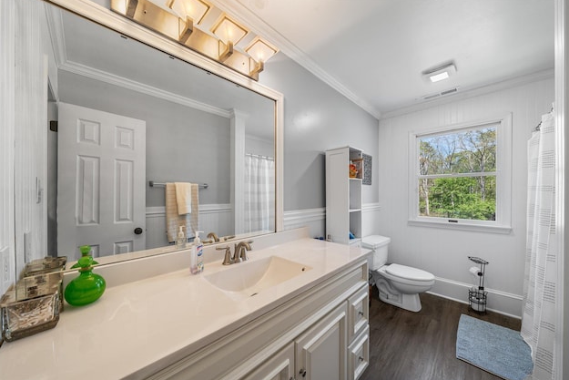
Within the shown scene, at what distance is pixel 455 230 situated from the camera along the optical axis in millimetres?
2546

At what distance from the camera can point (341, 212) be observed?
6.51 feet

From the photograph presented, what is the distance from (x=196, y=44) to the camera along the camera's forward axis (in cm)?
119

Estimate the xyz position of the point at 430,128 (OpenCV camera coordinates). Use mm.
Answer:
(1864, -795, 2723)

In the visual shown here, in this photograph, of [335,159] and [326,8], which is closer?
[326,8]

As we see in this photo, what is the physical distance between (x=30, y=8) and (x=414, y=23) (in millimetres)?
2045

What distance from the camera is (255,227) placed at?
1491mm

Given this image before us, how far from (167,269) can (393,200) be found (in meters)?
2.89

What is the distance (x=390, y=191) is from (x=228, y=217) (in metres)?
2.51

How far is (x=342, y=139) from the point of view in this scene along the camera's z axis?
236cm

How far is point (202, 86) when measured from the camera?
124 centimetres

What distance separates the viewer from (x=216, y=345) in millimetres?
613

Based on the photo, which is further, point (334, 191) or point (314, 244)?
point (334, 191)

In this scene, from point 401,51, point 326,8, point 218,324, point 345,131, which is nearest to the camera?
point 218,324

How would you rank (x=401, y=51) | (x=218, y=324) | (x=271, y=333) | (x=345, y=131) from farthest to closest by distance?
(x=345, y=131) → (x=401, y=51) → (x=271, y=333) → (x=218, y=324)

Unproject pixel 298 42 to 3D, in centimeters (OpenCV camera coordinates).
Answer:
(11, -118, 169)

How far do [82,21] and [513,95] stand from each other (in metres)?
3.51

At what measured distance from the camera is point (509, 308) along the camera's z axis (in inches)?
86.7

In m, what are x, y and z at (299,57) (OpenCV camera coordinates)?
(0.13, -1.13, 1.81)

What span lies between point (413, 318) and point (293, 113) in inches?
90.9

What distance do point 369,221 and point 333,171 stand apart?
3.81 ft

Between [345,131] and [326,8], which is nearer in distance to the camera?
[326,8]

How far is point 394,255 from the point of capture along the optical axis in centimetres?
296
